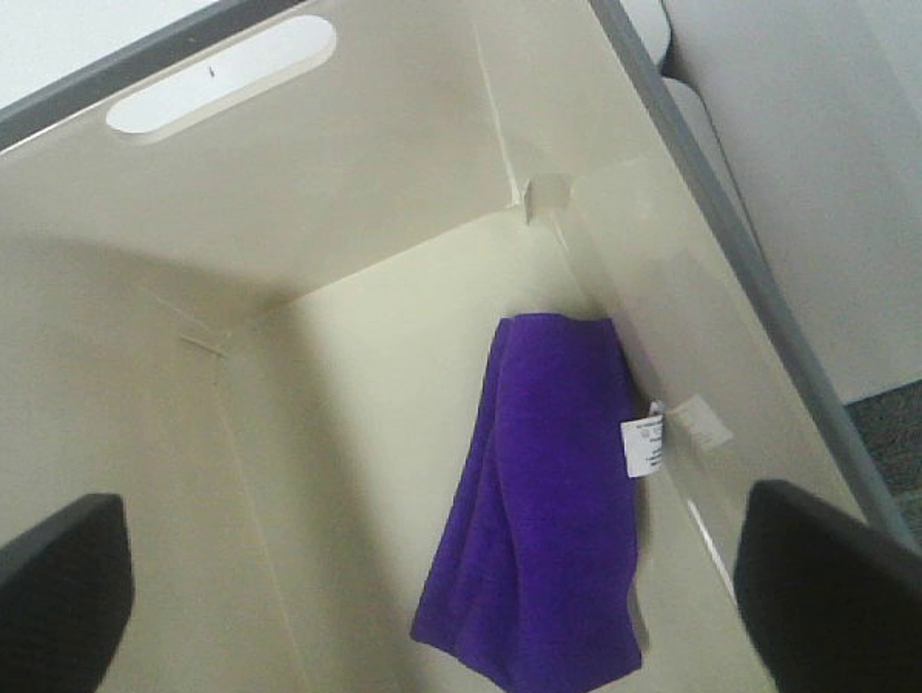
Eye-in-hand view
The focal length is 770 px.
<question>Robot, how far forward along the approach axis is the beige basket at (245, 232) from your fingertips? No need to be exact.</question>
<answer>252 mm</answer>
<question>Lateral offset direction of the small white tag relative to the TCP: left or right?</question>
<answer>right</answer>
<question>Need the left-right offset of the folded purple towel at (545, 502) wrt the fingertips. No need to be exact.</question>
<answer>56 mm right</answer>
